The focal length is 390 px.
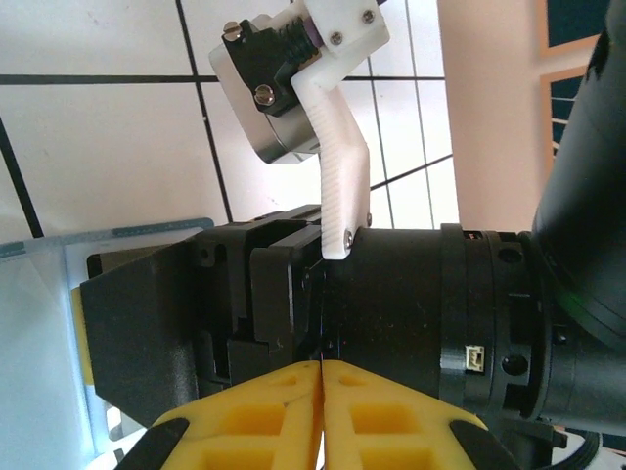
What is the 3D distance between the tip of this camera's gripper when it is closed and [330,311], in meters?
0.021

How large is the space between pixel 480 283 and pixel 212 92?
190 mm

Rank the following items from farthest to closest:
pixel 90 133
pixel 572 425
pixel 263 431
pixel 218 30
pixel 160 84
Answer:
pixel 218 30 → pixel 160 84 → pixel 90 133 → pixel 572 425 → pixel 263 431

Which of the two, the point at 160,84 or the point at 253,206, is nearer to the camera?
the point at 160,84

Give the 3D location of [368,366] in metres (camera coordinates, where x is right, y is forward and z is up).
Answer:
(0.016, 0.106, -0.035)

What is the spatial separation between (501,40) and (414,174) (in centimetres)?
22.9

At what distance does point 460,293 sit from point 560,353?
27 millimetres

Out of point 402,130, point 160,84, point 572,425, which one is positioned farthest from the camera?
point 402,130

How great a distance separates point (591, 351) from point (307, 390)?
70 millimetres

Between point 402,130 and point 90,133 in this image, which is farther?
point 402,130

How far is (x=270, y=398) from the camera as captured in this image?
7.1 centimetres

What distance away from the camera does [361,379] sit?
78 millimetres

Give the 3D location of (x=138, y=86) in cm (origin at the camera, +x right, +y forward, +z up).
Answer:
(-8.7, 19.4, 7.6)

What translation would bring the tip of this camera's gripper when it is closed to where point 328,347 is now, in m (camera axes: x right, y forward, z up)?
(0.003, 0.015, 0.003)

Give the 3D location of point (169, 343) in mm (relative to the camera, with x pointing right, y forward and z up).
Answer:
(-39, 107, -29)

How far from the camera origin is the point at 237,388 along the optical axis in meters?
0.075

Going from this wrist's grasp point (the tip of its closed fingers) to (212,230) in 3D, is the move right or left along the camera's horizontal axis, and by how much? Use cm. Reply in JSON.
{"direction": "left", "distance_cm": 2.8}

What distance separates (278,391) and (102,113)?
0.166 m

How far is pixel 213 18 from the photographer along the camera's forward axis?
228mm

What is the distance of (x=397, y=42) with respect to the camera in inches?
15.93

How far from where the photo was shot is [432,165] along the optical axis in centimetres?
47.6

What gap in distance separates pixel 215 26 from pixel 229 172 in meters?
0.087

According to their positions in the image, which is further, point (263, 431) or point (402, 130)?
point (402, 130)

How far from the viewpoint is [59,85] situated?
0.167m

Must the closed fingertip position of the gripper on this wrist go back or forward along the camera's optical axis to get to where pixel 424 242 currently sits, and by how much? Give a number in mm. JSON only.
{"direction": "forward", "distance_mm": 19}

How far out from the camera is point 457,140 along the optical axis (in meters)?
0.558

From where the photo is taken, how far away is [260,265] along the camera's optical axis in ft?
0.290
